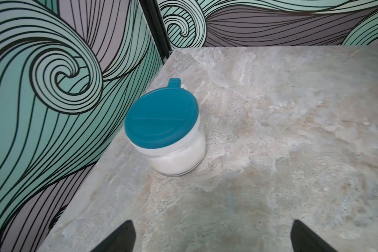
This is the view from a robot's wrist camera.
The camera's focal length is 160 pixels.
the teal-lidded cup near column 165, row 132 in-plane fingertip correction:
Left: 4.7 cm, up: 1.4 cm.
